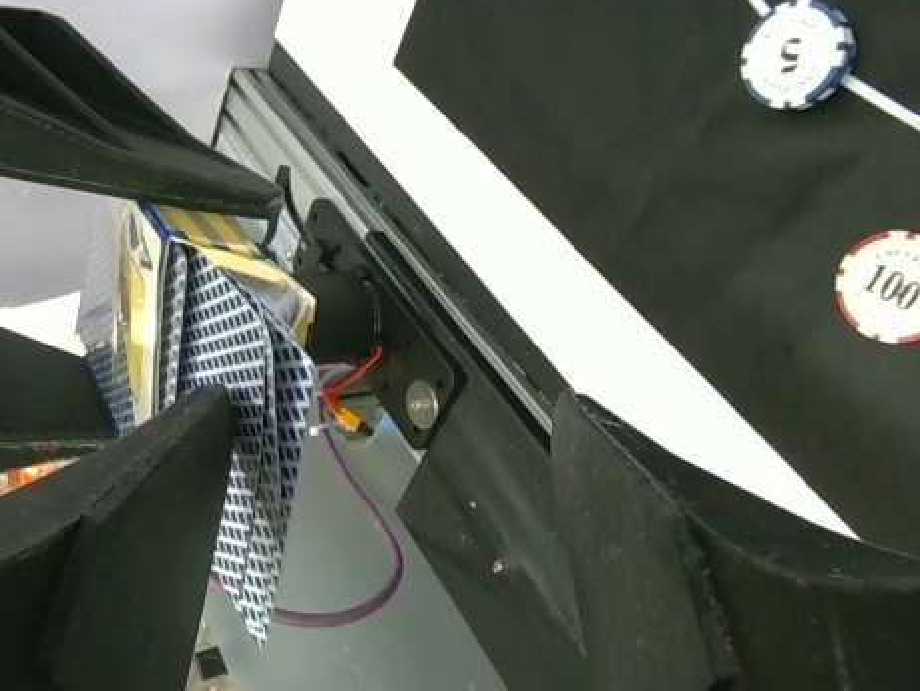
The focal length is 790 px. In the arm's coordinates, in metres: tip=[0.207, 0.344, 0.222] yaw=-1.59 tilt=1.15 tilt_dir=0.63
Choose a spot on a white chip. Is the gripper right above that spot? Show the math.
White chip: at (899, 289)
Going straight down, the gripper lands at: (394, 404)
Gap right in the picture: about 0.004 m
Gap up in the picture: about 0.018 m
Picture right, in the arm's axes = (cos(yaw), sin(yaw)) = (cos(-1.59), sin(-1.59)) = (-0.019, -1.000)
Picture up, in the arm's axes = (-sin(yaw), cos(yaw)) = (1.000, -0.019)
Move = gap right * picture right + gap up * picture up = 0.004 * (-0.019, -1.000) + 0.018 * (1.000, -0.019) = (0.018, -0.004) m
Target = tip + move = (0.207, 0.344) + (0.018, -0.004) = (0.225, 0.340) m
Length of the move = sqrt(0.018^2 + (-0.004)^2) = 0.018 m
Lined up (within 0.02 m)? 0.018 < 0.02, so yes
